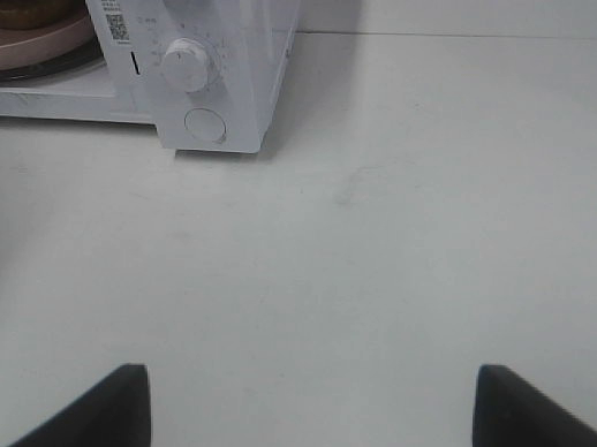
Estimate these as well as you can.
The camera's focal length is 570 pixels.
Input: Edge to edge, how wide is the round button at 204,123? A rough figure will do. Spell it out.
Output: Thirty-six millimetres
